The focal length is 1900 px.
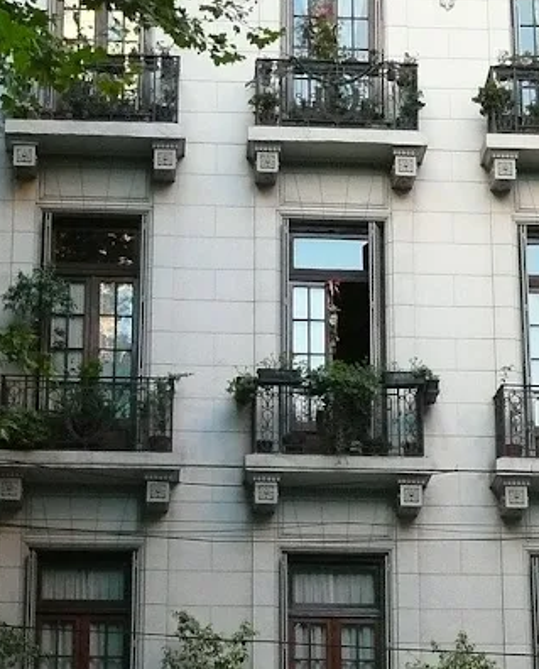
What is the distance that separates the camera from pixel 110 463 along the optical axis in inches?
777

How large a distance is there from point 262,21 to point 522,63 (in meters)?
3.01

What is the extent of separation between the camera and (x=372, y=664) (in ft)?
65.8

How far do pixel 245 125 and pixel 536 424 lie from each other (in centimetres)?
466

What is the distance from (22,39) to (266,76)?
923cm

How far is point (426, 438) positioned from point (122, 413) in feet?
10.7

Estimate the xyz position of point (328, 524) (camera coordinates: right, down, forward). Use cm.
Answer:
(63, 202, 2022)

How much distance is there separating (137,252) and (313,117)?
96.9 inches

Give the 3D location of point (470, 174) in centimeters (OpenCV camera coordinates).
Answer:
(226, -180, 2135)

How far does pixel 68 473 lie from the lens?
65.4 feet

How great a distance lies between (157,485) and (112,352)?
1.77m

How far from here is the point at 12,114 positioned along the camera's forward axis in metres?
19.9

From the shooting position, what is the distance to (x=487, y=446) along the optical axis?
20494 millimetres

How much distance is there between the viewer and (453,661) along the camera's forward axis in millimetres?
19474

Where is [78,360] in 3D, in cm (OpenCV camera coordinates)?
(-208, 29, 2089)

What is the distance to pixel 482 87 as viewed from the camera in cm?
2129

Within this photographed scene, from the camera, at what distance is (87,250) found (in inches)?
840

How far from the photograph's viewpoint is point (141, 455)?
19.9 m
